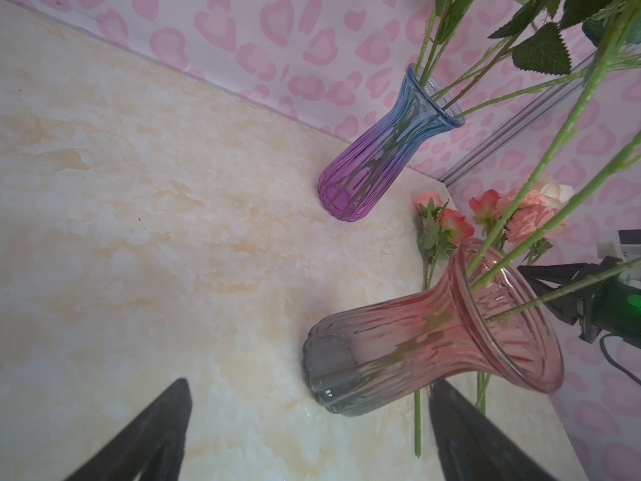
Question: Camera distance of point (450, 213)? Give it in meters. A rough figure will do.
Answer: 0.64m

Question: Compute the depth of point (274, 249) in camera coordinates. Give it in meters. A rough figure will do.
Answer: 0.37m

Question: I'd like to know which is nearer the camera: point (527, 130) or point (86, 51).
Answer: Point (86, 51)

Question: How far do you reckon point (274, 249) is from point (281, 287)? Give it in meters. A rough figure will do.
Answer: 0.05m

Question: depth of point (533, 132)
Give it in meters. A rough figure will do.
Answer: 0.72m

